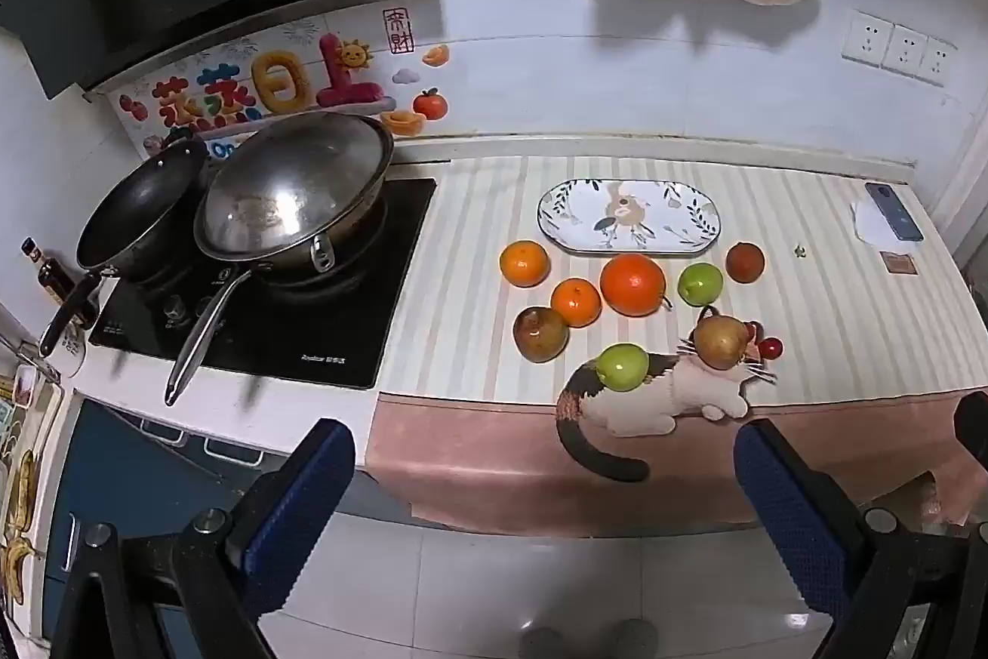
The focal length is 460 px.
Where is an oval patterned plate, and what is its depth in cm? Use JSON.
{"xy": [583, 215], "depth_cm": 70.7}
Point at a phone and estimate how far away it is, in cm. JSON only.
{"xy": [893, 208], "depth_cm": 70.4}
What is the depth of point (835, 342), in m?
0.548
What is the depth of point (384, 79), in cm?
70.5
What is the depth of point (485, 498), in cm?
50.9
